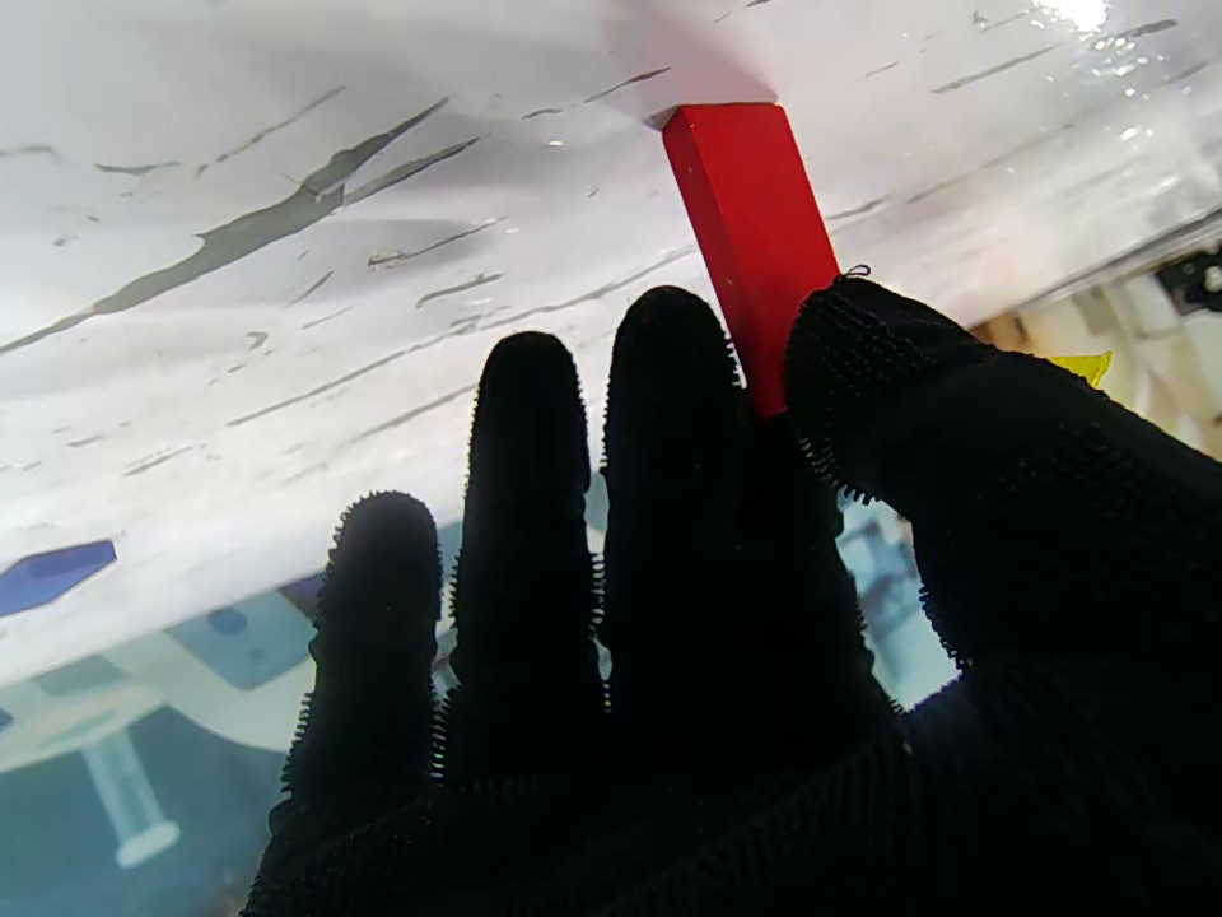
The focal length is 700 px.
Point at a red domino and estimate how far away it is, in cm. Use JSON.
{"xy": [730, 142], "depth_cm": 9.8}
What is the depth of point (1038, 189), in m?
0.239
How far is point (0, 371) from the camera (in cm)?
8.7
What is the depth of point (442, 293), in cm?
12.0
